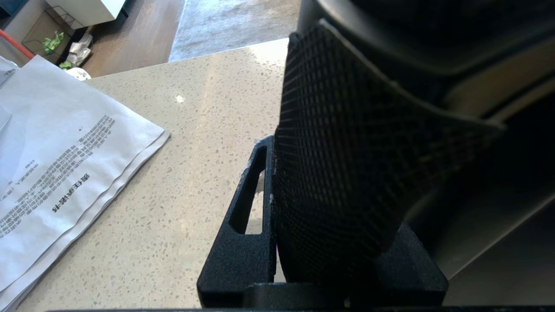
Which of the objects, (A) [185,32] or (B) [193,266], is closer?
(B) [193,266]

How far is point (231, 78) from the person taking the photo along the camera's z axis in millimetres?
337

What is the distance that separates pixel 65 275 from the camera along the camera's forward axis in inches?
10.05

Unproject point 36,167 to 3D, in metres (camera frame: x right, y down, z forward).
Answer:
(-0.293, 0.010, 0.335)

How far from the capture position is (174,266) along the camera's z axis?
236 mm

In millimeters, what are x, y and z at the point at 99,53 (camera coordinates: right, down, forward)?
(-1420, -843, 2201)

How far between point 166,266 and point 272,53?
26.1 centimetres

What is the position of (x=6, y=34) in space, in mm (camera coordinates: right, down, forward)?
(-1802, -827, 1845)

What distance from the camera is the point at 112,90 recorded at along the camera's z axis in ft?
1.27

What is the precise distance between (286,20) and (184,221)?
181.3 centimetres

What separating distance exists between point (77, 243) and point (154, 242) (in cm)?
8.7

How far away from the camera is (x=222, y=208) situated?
25.5cm

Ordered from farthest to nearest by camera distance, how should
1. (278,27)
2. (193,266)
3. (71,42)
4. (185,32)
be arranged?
(71,42)
(185,32)
(278,27)
(193,266)

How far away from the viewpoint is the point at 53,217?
28.5 cm

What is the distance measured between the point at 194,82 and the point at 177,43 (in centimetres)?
189.9

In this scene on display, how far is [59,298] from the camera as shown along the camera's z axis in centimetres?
24.4

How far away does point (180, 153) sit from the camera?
0.30 metres

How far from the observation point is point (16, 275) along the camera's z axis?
0.25 metres

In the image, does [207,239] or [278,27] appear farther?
[278,27]

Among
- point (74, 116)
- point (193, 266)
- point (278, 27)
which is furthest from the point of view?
point (278, 27)

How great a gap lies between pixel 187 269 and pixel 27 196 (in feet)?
0.75

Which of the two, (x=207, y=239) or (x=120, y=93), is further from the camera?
(x=120, y=93)

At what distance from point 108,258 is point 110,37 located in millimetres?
2633
